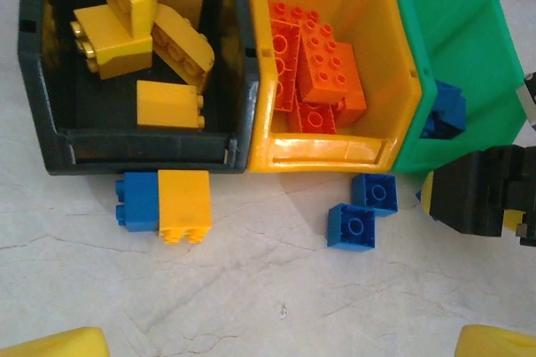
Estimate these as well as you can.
Which word wrongly describes where the orange brick seen at (349, 110) is relative to the yellow brick seen at (186, 216), left or right? left
Which side of the orange brick seen at (349, 110), left or right in the camera view, faces away from the blue brick seen at (136, 190)? right
Rotating the picture 90 degrees counterclockwise, which would sit farther left, the blue brick seen at (136, 190) or the orange brick seen at (349, 110)? the orange brick
